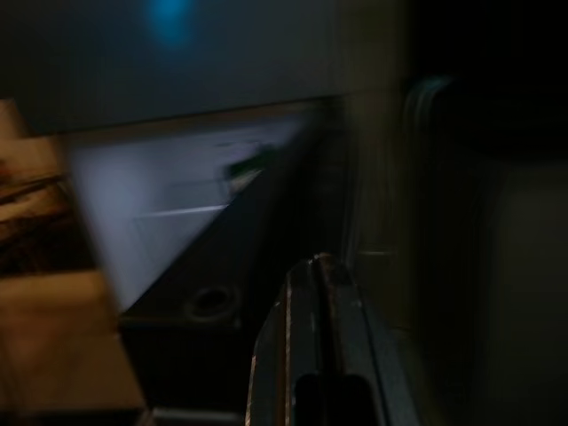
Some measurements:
Measured from the camera, the farther of the surface at (390, 55) and the surface at (106, 207) is the surface at (390, 55).
Measured from the camera, the farther of the surface at (394, 46) and the surface at (95, 228) is the surface at (394, 46).
Measured from the camera, the farther of the surface at (262, 331) and the surface at (379, 67) is the surface at (379, 67).
The surface at (404, 217) sits 88.0 centimetres from the camera.
The estimated distance from the surface at (390, 55) to the surface at (394, 46) is 2.7 centimetres.
